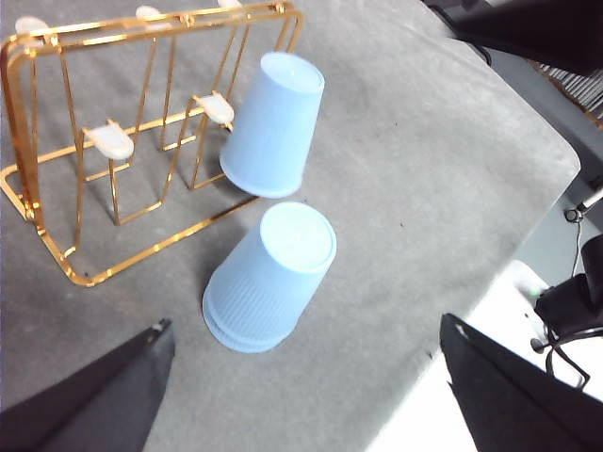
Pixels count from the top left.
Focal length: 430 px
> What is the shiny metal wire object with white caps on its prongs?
A gold wire cup rack
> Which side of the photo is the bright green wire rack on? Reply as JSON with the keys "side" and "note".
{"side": "left", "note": "The wire rack is gold, not bright green."}
> Nearer to camera: pixel 8,177, or pixel 528,277?
Pixel 8,177
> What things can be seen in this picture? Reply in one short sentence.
There are two light blue cups, a gold wire rack with white tips, a gray tabletop, some black cables and equipment, and dark gripper parts at the edges.
